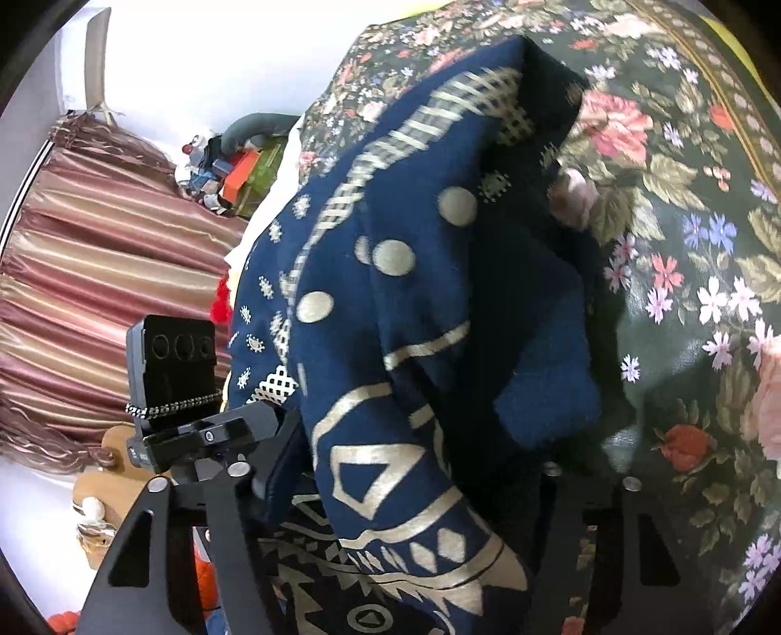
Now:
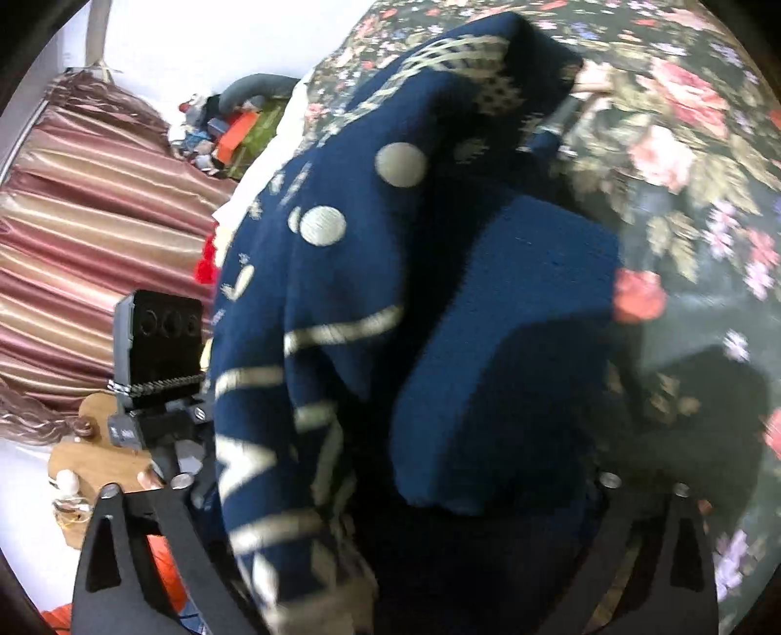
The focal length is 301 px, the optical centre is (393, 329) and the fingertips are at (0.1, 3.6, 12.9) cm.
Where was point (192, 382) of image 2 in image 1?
[207, 402]
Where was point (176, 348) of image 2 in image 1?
[190, 371]
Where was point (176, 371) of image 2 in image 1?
[191, 393]
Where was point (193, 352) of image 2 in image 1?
[207, 373]
